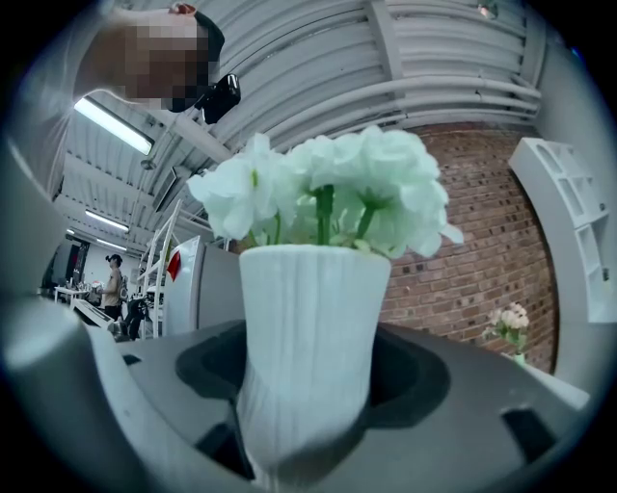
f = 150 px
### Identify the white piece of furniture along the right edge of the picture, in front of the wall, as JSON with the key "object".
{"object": "white shelf unit"}

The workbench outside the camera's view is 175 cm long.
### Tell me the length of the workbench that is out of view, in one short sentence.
The workbench is 175 cm long.

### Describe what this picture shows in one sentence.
A fisheye view shows white flowers in a ribbed vase close to the camera, with a person leaning in at the upper left and a brick wall behind.

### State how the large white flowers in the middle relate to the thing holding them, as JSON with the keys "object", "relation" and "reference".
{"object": "white flowers", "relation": "in", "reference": "white ribbed vase"}

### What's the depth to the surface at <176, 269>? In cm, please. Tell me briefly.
Depth: 64.5 centimetres.

